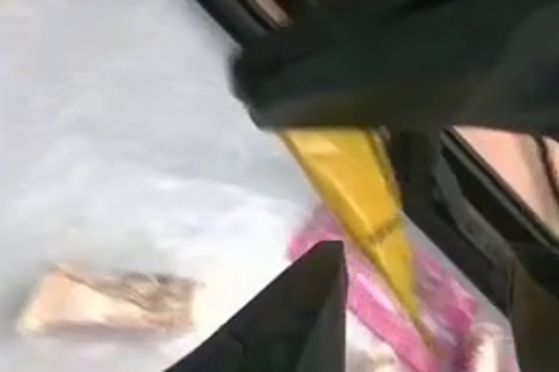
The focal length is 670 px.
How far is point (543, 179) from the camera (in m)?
0.505
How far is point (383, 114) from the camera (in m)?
0.105
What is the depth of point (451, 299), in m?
0.396
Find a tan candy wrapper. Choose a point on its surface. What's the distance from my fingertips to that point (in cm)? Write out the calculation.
Where the fingertips would meet: at (424, 267), depth: about 10.9 cm
Tan candy wrapper: at (81, 301), depth: about 25.7 cm
Forward = object depth - fingertip depth = 25.7 - 10.9 = 14.8 cm
Right of the fingertips: about -11.8 cm
Down from the fingertips: about 3.8 cm
Straight-line distance = sqrt(forward^2 + right^2 + down^2) = sqrt(14.8^2 + (-11.8)^2 + 3.8^2) = 19.3 cm
